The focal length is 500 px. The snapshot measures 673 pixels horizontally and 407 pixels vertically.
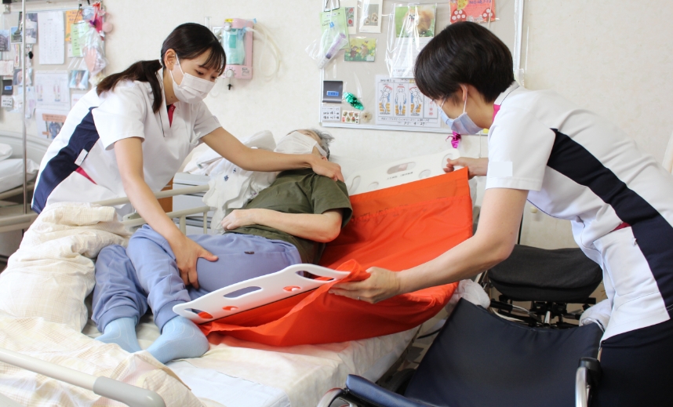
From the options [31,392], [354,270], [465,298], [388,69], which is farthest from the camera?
[388,69]

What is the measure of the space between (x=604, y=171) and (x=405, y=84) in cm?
175

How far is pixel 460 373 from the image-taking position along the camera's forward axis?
4.62ft

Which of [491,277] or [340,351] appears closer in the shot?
[340,351]

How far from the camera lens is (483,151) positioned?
2.55 meters

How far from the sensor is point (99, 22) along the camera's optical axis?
11.1 feet

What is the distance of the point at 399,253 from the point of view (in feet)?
6.07

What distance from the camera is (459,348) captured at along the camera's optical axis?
58.9 inches

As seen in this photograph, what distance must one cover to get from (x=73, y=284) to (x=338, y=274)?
742 mm

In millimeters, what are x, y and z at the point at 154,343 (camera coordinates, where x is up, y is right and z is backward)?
(-319, -415, -1153)

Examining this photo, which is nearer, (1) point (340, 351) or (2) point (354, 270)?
(2) point (354, 270)

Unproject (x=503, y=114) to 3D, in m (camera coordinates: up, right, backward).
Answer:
(0.18, 0.34, -1.04)

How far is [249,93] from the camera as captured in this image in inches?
121

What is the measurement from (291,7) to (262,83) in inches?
18.2

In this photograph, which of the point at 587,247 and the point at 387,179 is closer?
the point at 587,247

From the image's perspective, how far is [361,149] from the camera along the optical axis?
2.82 metres

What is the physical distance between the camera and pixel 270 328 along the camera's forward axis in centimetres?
125

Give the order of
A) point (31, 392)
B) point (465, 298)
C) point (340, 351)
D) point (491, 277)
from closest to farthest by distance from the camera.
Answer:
point (31, 392) < point (340, 351) < point (465, 298) < point (491, 277)

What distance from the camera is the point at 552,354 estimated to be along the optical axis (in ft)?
4.51

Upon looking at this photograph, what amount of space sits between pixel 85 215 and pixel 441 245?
1189 mm

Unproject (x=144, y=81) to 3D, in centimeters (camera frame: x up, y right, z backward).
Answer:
(44, -69, -181)

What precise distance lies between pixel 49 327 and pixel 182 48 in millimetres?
1085

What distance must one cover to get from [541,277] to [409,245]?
20.9 inches
